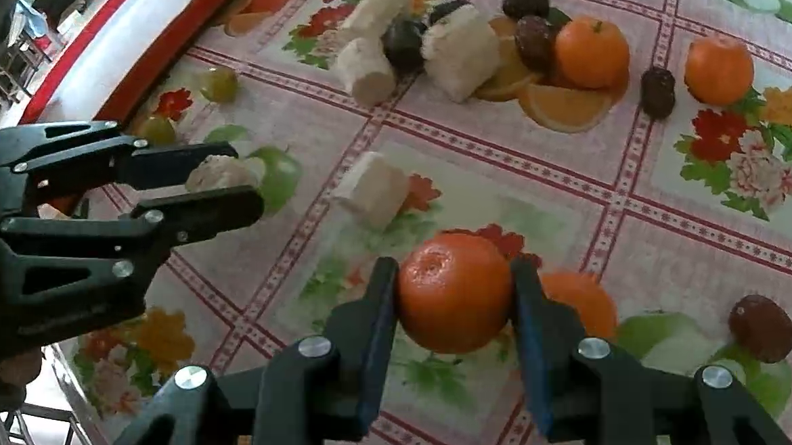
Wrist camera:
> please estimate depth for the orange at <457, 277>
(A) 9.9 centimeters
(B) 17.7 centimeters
A
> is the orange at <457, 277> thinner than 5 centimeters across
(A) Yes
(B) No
A
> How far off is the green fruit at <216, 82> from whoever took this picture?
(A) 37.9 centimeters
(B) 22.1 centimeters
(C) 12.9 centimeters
B
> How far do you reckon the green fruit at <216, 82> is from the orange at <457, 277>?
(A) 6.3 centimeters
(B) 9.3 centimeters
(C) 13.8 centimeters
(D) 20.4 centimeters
D
